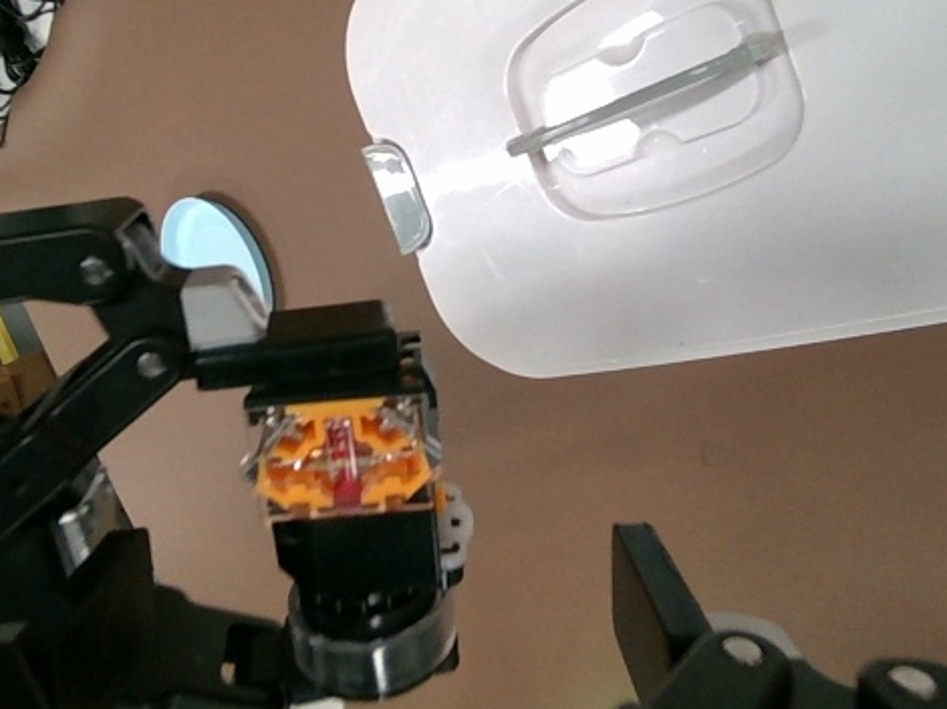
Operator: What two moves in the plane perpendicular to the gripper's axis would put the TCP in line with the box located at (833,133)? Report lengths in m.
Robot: Right: 0.164 m, then up: 0.091 m
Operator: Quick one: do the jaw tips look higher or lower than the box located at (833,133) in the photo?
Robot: Lower
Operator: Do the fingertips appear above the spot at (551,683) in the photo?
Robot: Yes
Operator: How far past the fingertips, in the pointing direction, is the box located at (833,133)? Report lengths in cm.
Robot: About 14.0 cm
